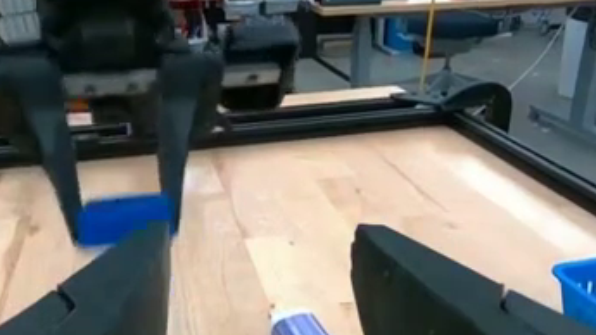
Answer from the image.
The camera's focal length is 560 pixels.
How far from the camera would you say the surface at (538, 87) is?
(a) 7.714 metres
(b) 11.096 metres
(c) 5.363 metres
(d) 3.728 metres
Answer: d
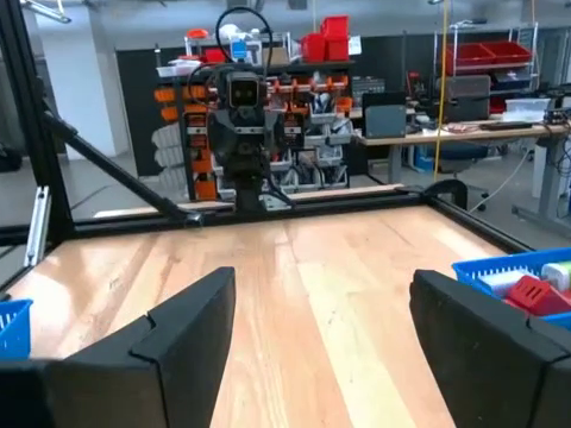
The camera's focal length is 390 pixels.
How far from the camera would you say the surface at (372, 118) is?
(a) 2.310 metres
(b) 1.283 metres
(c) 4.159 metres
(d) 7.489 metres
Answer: a
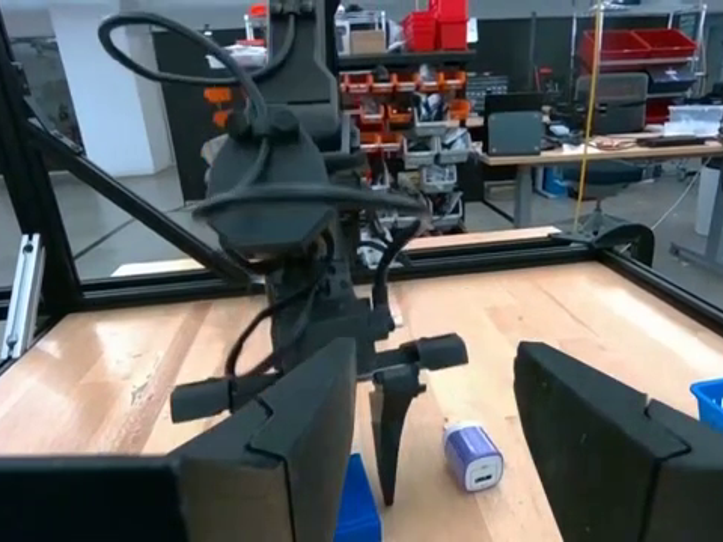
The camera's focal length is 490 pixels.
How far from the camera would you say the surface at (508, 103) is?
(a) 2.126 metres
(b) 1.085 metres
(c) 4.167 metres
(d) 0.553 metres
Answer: a
